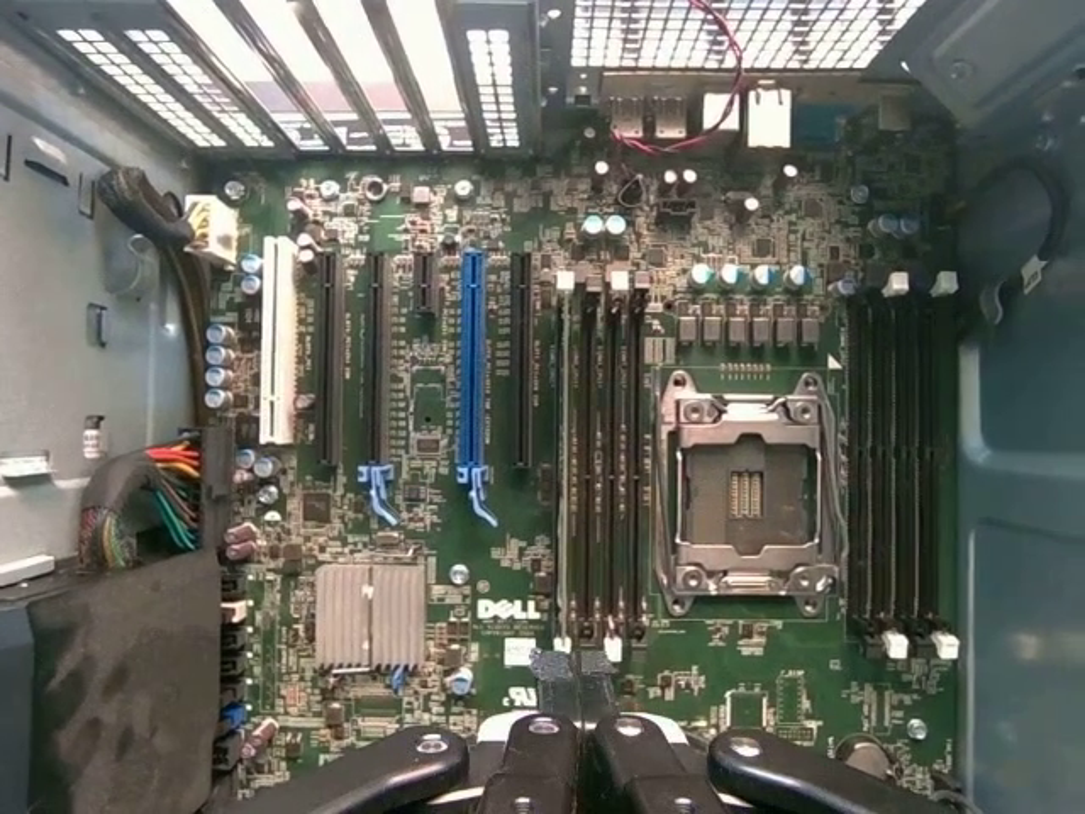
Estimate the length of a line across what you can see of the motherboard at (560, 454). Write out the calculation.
Actual size ≈ 30.5 cm
Edge pixels: (238, 456), (952, 453)
Size in pixels = √((952 − 238)² + (456 − 453)²) = 714 px
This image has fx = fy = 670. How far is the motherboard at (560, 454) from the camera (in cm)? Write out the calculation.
Depth = focal length × actual size ÷ size in pixels = 670 × 30.5 ÷ 714 = 28.6 cm
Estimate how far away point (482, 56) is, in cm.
20.9
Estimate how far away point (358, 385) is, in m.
0.290
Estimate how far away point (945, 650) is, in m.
0.266
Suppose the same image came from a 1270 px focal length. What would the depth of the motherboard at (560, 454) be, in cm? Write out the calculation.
Depth = focal length × actual size ÷ size in pixels = 1270 × 30.5 ÷ 714 = 54.3 cm
